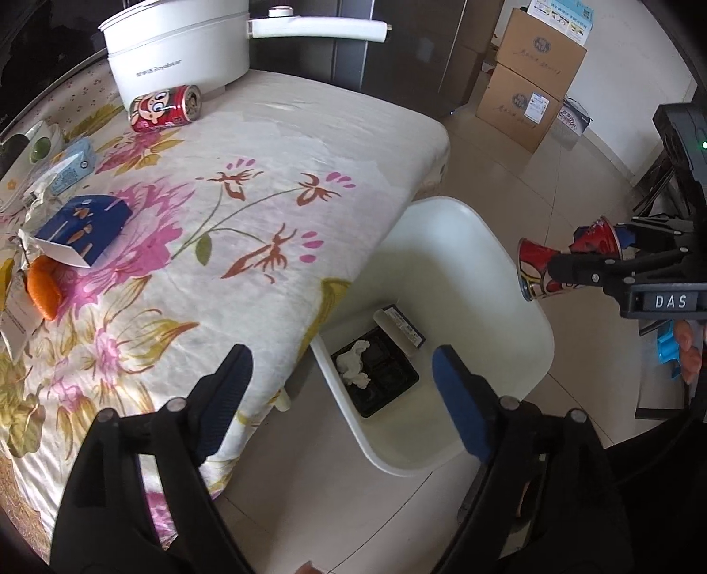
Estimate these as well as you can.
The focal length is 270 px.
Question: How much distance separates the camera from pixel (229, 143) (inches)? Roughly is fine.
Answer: Roughly 9 in.

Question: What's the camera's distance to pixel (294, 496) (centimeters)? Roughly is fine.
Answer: It's roughly 33 cm from the lens.

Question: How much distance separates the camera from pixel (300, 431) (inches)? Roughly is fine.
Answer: The camera is 15 in from pixel (300, 431).

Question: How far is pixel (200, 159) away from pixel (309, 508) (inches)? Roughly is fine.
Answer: It's about 20 in.

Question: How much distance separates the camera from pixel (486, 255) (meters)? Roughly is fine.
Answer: 0.28 m or so.

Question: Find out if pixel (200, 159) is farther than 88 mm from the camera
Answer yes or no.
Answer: Yes

